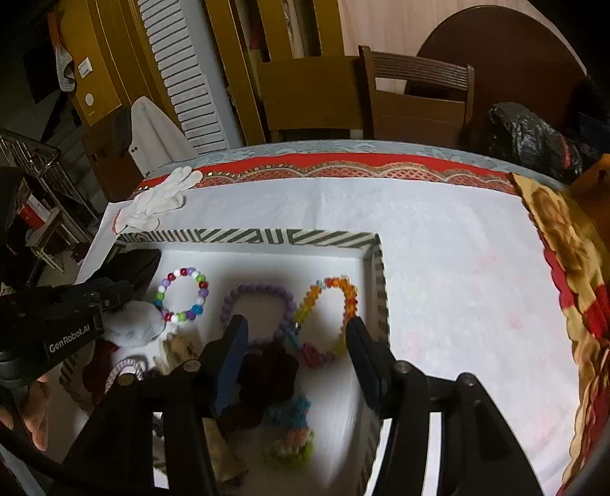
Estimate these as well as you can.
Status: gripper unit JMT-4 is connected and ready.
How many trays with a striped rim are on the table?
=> There is one tray with a striped rim.
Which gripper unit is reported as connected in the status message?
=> Gripper unit JMT-4
Estimate the distance from the camera to pixel x=180, y=381. Give it in centimeters. Just the number.
=> 6.7
Which is more close to camera, the striped-rim white tray at x=267, y=237 or pixel x=162, y=244?
=> striped-rim white tray at x=267, y=237
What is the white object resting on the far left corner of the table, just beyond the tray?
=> It is a white glove.
Camera distance of the white table cover at x=458, y=275 in centimeters? Just the number.
=> 19.5
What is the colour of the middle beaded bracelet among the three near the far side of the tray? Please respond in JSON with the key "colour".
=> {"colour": "purple"}
